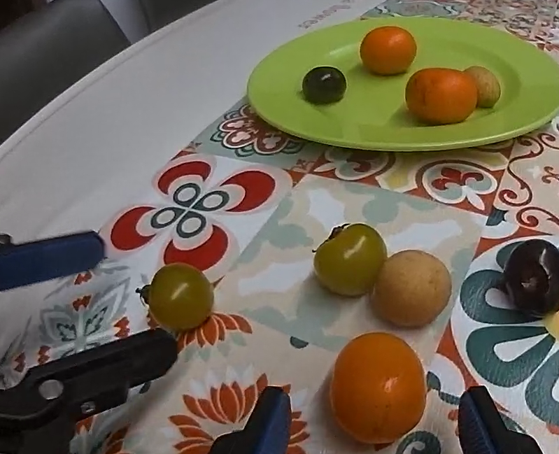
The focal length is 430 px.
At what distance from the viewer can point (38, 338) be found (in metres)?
0.196

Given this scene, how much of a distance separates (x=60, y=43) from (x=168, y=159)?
70.3 cm

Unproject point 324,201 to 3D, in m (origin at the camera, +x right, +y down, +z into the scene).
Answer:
(0.022, -0.012, 0.213)

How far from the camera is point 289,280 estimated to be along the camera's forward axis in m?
0.182

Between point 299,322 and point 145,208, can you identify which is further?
point 145,208

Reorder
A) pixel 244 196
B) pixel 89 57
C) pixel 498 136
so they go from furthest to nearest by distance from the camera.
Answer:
1. pixel 89 57
2. pixel 244 196
3. pixel 498 136

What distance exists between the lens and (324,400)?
0.140 meters

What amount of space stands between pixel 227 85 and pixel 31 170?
0.191 metres

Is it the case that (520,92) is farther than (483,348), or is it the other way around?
(520,92)

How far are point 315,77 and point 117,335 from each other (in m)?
0.190

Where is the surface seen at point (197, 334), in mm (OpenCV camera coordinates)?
(-35, 43, 172)

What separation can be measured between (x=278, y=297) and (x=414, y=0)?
44.6 centimetres

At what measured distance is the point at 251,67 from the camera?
0.368 meters

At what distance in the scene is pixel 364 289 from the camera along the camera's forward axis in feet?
0.522

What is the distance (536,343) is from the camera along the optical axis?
0.133 m

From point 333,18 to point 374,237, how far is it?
36.5cm

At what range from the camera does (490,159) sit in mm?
213

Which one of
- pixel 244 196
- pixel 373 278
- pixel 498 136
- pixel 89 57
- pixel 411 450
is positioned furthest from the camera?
pixel 89 57

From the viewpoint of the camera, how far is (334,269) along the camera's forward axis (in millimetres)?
158

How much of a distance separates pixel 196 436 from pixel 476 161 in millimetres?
191

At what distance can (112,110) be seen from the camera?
1.246 ft

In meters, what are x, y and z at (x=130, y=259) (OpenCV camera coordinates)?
(-0.079, 0.015, 0.218)

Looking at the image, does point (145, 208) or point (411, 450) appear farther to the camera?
point (145, 208)
